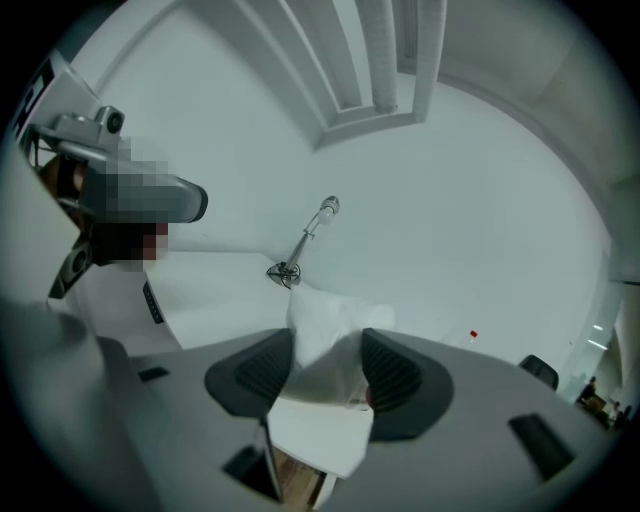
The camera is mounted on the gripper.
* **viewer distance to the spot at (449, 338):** 20.9 inches
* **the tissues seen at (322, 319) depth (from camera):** 4.5 inches
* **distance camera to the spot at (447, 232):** 22.0 inches
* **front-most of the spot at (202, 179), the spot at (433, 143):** the spot at (202, 179)
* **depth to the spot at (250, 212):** 26.4 inches
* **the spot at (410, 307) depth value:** 24.0 inches
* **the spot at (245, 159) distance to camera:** 20.4 inches
